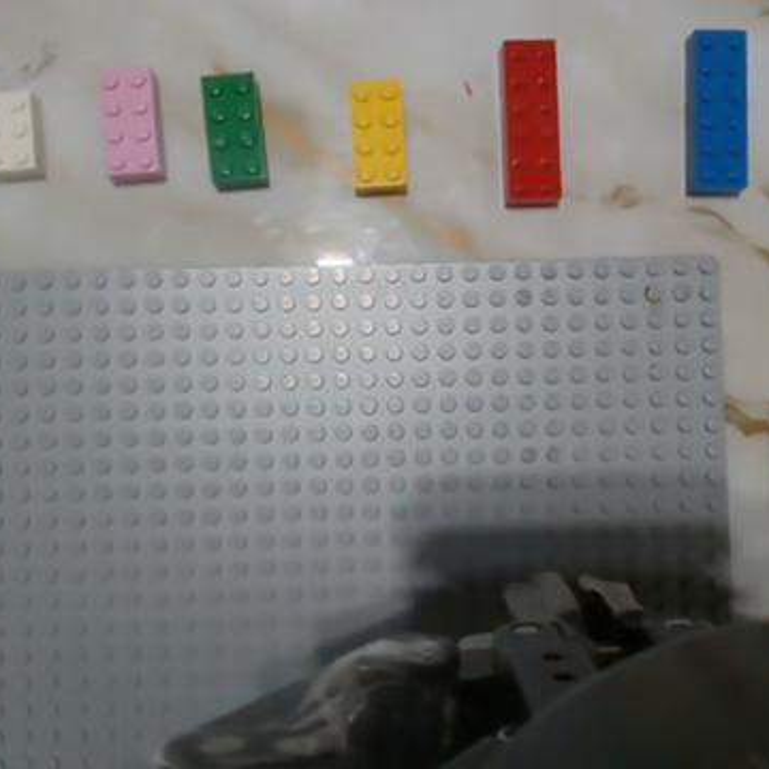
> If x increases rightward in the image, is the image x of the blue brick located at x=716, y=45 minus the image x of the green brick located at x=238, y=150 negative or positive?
positive
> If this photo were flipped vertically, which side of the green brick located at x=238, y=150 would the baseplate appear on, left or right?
left
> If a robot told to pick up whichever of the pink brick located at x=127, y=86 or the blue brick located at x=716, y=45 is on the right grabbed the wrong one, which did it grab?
the pink brick
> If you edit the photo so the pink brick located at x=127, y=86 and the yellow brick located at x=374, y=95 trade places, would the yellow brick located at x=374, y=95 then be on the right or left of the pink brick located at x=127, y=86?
left
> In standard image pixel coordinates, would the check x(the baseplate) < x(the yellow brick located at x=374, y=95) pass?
yes
